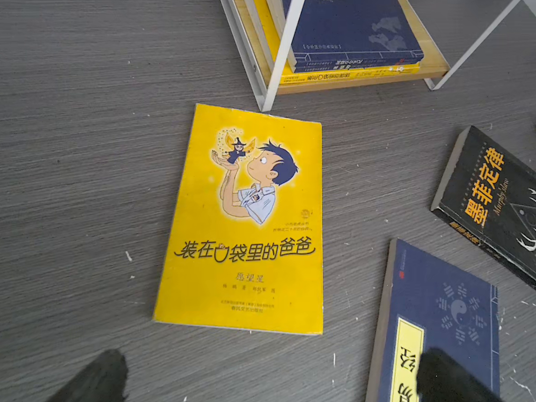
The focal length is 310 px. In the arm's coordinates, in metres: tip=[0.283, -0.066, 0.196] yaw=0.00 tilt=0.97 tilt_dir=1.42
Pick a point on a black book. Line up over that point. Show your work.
Black book: at (518, 220)
Spot straight below the gripper: (219, 369)
Error right in the picture ≈ 0.363 m
Error up in the picture ≈ 0.150 m
Picture right, in the arm's axes = (cos(yaw), sin(yaw)) = (cos(0.00), sin(0.00)) = (1.000, 0.000)
Picture up, in the arm's axes = (-sin(yaw), cos(yaw)) = (0.000, 1.000)
Move = error right × picture right + error up × picture up = 0.363 × (1.000, 0.000) + 0.150 × (0.000, 1.000) = (0.363, 0.150) m
Goal = tip + move = (0.283, -0.066) + (0.363, 0.150) = (0.646, 0.084) m
Distance to move = √(0.363² + 0.150²) = 0.393 m
Already lined up (within 0.02 m)? 0.393 ≥ 0.02, so no
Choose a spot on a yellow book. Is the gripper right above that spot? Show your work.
Yellow book: at (243, 220)
Spot straight below the gripper: (219, 369)
Error right in the picture ≈ 0.014 m
Error up in the picture ≈ 0.121 m
Picture right, in the arm's axes = (cos(yaw), sin(yaw)) = (cos(0.00), sin(0.00)) = (1.000, 0.000)
Picture up, in the arm's axes = (-sin(yaw), cos(yaw)) = (0.000, 1.000)
Move = error right × picture right + error up × picture up = 0.014 × (1.000, 0.000) + 0.121 × (0.000, 1.000) = (0.014, 0.121) m
Goal = tip + move = (0.283, -0.066) + (0.014, 0.121) = (0.297, 0.055) m
Distance to move = √(0.014² + 0.121²) = 0.122 m
Lined up (within 0.02 m)? 0.122 ≥ 0.02, so no
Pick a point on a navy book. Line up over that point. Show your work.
Navy book: at (437, 301)
Spot straight below the gripper: (219, 369)
Error right in the picture ≈ 0.221 m
Error up in the picture ≈ 0.055 m
Picture right, in the arm's axes = (cos(yaw), sin(yaw)) = (cos(0.00), sin(0.00)) = (1.000, 0.000)
Picture up, in the arm's axes = (-sin(yaw), cos(yaw)) = (0.000, 1.000)
Move = error right × picture right + error up × picture up = 0.221 × (1.000, 0.000) + 0.055 × (0.000, 1.000) = (0.221, 0.055) m
Goal = tip + move = (0.283, -0.066) + (0.221, 0.055) = (0.504, -0.011) m
Distance to move = √(0.221² + 0.055²) = 0.228 m
Already lined up (within 0.02 m)? 0.228 ≥ 0.02, so no
